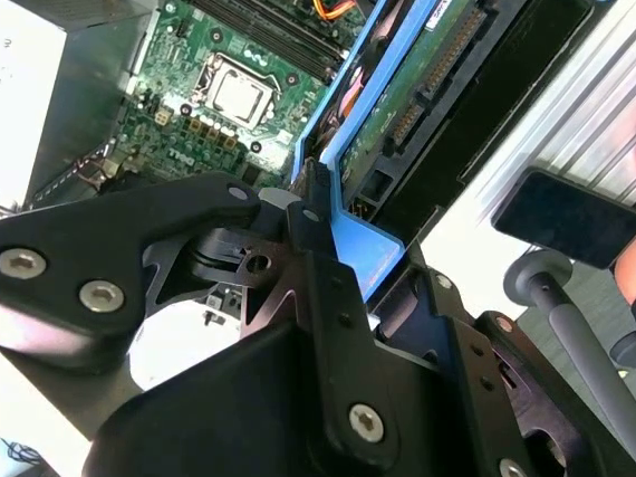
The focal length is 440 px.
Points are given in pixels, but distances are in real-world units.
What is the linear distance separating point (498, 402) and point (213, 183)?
0.261 feet

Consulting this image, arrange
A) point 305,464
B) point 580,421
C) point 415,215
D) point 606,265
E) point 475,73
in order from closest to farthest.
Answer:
point 305,464
point 580,421
point 475,73
point 415,215
point 606,265

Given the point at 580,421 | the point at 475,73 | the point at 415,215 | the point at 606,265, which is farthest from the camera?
the point at 606,265

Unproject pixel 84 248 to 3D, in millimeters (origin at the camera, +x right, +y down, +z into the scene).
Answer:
(-40, 2, 75)

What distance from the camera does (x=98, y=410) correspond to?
0.065m

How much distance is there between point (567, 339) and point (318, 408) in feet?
1.590

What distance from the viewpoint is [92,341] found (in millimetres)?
64

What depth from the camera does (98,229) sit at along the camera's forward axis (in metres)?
0.080

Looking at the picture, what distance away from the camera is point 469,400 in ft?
0.268

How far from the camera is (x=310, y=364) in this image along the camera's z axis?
0.245 ft

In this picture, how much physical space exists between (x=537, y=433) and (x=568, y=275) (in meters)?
0.489

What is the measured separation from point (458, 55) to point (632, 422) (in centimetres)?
47.8

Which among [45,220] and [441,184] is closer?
[45,220]

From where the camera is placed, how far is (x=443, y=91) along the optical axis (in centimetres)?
12.6

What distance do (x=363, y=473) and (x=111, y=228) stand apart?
0.198ft

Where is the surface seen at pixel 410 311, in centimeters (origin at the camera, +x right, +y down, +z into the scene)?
(2.7, 2.1, 12.8)

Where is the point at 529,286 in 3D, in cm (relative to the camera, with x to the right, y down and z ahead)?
(25.3, 5.7, 52.4)

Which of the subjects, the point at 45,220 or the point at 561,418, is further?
the point at 561,418

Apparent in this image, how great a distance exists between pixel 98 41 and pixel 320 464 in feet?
1.096

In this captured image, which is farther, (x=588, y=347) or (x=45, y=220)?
(x=588, y=347)

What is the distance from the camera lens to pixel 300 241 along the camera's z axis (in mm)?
106

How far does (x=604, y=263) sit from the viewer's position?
508mm

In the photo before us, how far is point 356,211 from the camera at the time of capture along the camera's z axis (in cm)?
14.5
